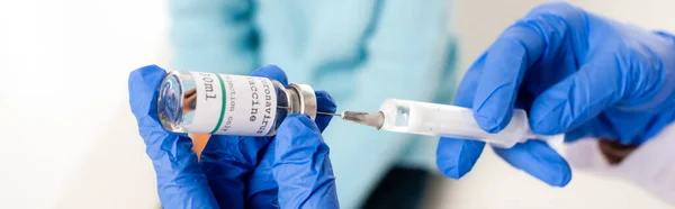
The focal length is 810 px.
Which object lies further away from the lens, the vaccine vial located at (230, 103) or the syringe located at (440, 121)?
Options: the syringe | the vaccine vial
the syringe
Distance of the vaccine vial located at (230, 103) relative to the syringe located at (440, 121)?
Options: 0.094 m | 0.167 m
0.094 m
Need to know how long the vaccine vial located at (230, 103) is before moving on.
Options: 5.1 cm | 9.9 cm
5.1 cm
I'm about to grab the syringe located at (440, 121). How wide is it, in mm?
11 mm
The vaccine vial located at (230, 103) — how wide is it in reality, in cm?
1.9 cm
